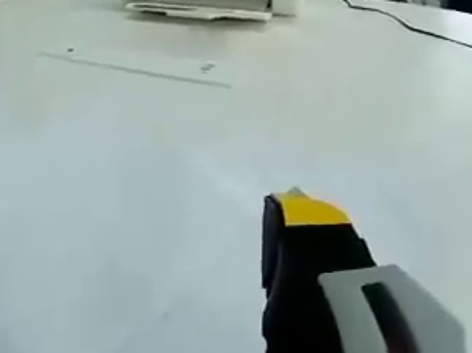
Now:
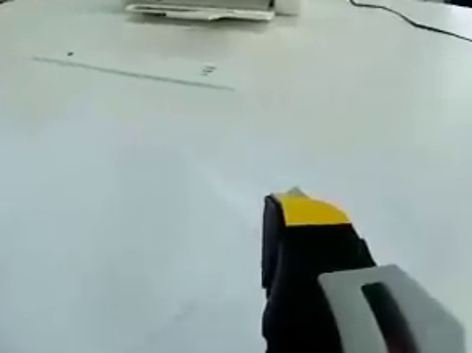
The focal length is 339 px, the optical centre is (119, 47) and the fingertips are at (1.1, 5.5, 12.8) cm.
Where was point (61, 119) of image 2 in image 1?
[64, 113]
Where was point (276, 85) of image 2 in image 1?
[274, 84]
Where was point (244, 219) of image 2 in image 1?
[243, 215]
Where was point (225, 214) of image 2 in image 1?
[225, 212]
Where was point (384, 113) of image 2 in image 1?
[379, 113]
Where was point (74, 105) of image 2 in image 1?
[77, 100]
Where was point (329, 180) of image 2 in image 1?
[329, 179]
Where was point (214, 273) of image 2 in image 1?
[212, 271]
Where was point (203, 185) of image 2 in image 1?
[203, 180]
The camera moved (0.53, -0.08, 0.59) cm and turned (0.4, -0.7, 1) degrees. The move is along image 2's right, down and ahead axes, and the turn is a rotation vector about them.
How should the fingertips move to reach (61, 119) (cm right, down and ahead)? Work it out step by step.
In image 1: (64, 113)
Lens distortion: small
Corrected for the turn = (64, 113) rotated by (-0.4, 0.7, -1) degrees = (69, 116)
Parallax in x = 69 - 61 = 8 px, too small to triangulate
Depth by eye: about 31.1 cm
Right of the camera: about -5.4 cm
Down from the camera: about 6.9 cm
Offset = (right, down, depth) - fingertips = (-5.4, 6.9, 31.1) - (1.1, 5.5, 12.8) = (-6.5, 1.4, 18.3) cm
Between the fingers? no
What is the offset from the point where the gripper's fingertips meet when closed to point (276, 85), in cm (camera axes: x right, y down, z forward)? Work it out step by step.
In image 1: (274, 84)
Lens distortion: too large to triangulate
Depth by eye: about 32.7 cm
Right of the camera: about 16.6 cm
Down from the camera: about 4.1 cm
Offset = (right, down, depth) - fingertips = (16.6, 4.1, 32.7) - (1.1, 5.5, 12.8) = (15.5, -1.4, 19.9) cm
Between the fingers? no
